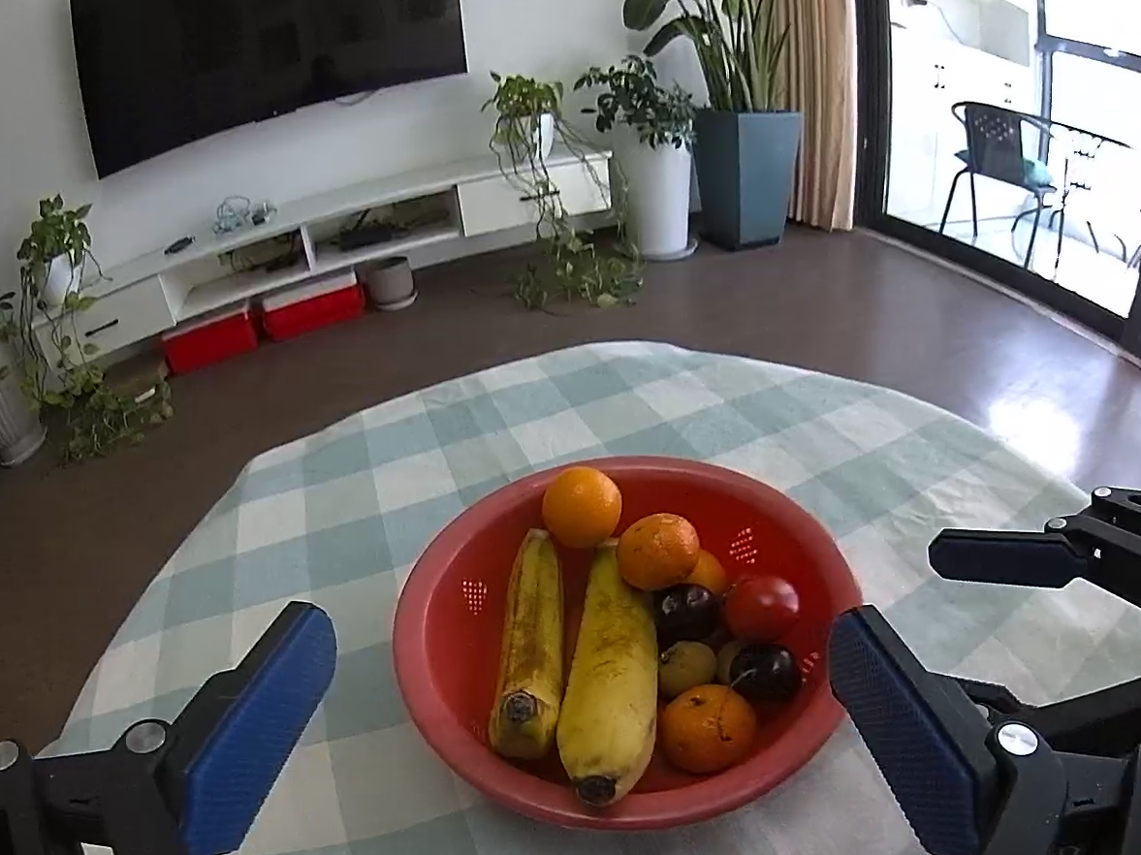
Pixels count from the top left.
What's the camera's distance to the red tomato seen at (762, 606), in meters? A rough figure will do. Around 0.22 meters.
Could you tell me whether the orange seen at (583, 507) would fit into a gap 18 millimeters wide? no
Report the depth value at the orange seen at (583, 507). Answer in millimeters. That's 277 millimeters.
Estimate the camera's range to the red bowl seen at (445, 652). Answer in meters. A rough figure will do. The camera is 0.24 meters from the red bowl seen at (445, 652).
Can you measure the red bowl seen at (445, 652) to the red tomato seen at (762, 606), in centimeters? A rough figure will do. Around 13 centimeters, point to point.
